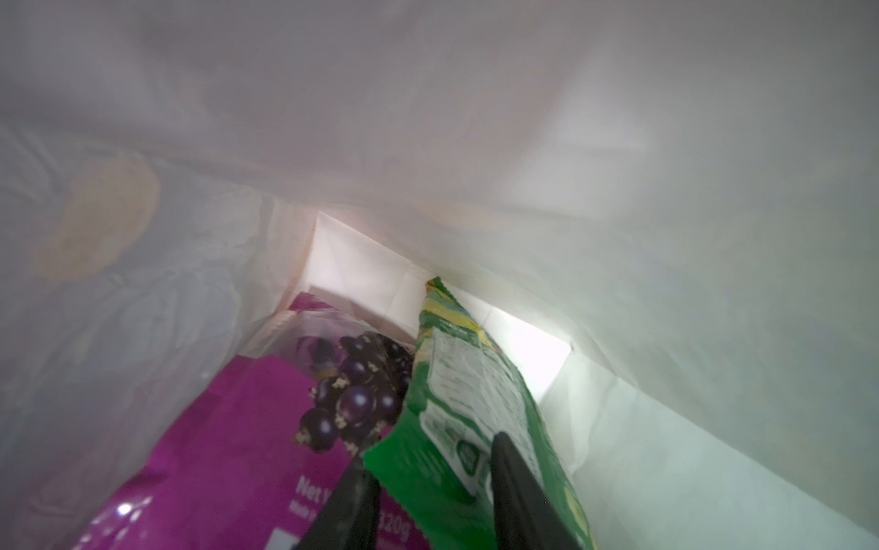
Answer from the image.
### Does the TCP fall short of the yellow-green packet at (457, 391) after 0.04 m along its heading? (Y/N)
N

